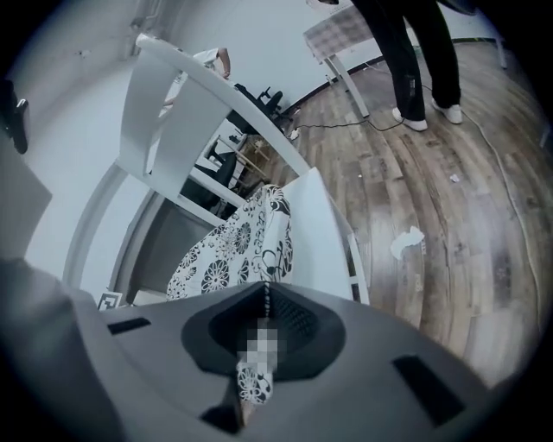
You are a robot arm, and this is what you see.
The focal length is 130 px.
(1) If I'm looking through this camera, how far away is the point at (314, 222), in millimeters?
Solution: 226 mm
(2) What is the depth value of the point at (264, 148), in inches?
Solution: 64.1 in
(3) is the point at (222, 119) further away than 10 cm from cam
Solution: Yes
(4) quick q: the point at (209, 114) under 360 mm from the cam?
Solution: Yes
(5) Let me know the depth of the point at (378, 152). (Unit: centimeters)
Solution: 61.1 cm
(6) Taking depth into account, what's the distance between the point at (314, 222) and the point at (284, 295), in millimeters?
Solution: 165 mm
